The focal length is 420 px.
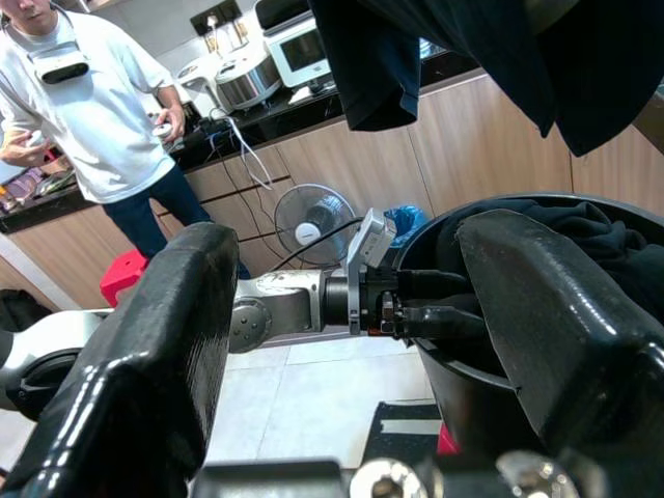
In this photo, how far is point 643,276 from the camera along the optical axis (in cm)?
38.1

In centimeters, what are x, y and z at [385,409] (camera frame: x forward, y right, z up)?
(111.2, 14.5, -44.2)

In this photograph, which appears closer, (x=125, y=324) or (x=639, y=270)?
(x=125, y=324)

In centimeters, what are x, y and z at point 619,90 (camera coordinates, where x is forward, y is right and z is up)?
(29.2, 20.4, 10.8)

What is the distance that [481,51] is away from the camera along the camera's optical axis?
0.926 ft

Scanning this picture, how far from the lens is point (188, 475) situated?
0.234ft

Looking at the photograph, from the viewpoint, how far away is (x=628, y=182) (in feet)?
3.516

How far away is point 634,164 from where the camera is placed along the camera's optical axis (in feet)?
3.362

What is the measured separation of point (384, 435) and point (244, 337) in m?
0.835

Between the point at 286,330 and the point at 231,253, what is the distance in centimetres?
29.8

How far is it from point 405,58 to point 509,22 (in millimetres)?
305

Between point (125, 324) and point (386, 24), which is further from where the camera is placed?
point (386, 24)

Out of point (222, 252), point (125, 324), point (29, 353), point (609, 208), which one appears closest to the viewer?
point (125, 324)

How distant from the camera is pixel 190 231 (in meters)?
0.085

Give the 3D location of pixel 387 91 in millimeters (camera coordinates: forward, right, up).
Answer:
(546, 74, 199)

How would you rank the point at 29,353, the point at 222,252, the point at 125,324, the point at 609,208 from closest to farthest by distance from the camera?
the point at 125,324 < the point at 222,252 < the point at 29,353 < the point at 609,208

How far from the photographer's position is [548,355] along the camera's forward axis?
0.068m

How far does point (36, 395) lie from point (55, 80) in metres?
1.334

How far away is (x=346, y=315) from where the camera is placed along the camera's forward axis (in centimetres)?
38.5

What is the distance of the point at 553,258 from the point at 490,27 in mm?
251

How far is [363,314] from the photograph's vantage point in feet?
1.244

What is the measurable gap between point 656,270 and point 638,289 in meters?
0.033

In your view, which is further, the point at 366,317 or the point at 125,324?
the point at 366,317
